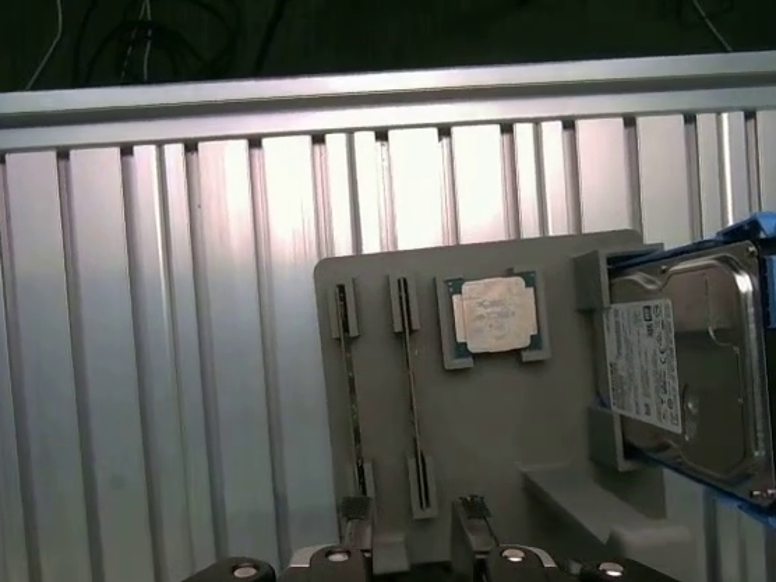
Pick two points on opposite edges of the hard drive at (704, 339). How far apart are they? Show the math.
Physical size ~ 10.1 cm
Edges: (696, 247), (718, 487)
Size in the image = sqrt((718 - 696)**2 + (487 - 247)**2) = 241 px
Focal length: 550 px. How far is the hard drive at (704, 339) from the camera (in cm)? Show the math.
Depth = focal length * physical size / size in the image = 550 * 10.1 / 241 = 23.0 cm
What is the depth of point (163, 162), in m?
0.343
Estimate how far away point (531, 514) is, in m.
0.340
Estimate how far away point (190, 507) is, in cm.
34.1
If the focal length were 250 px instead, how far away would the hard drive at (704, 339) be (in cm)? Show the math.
Depth = focal length * physical size / size in the image = 250 * 10.1 / 241 = 10.5 cm
